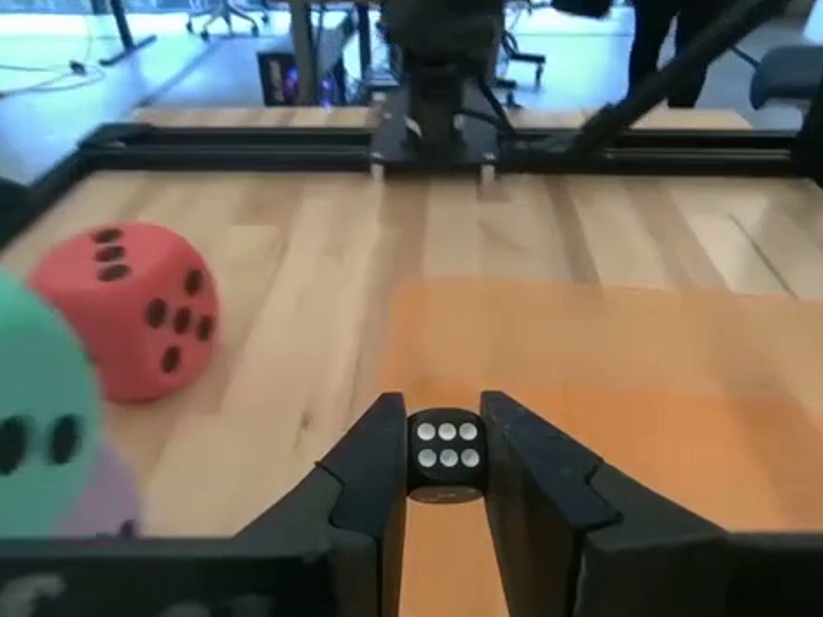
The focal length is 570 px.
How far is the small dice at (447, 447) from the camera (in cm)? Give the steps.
True size ≈ 1.6 cm
Edge pixels: (447, 409), (447, 502)
Apparent size = 502 − 409 = 93 px
Distance = focal length × true size ÷ apparent size = 570 × 1.6 ÷ 93 = 9.8 cm
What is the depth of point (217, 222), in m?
0.50
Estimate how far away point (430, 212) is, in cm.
50.5
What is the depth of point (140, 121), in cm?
68.7
